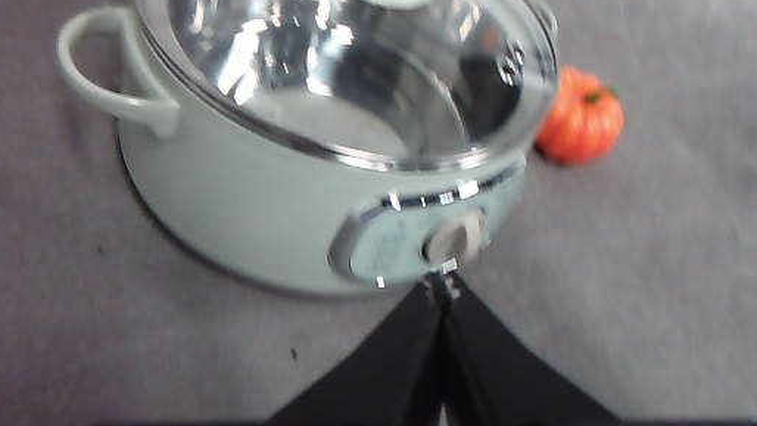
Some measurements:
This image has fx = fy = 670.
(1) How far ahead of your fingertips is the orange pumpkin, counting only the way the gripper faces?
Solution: 39.2 cm.
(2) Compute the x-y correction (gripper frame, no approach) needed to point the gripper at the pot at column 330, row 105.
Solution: Left by 8.3 cm, down by 6.7 cm.
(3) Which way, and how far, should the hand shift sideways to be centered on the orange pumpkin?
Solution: Right by 11.3 cm.
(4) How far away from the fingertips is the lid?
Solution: 37.4 cm.
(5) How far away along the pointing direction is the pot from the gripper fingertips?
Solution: 37.0 cm.
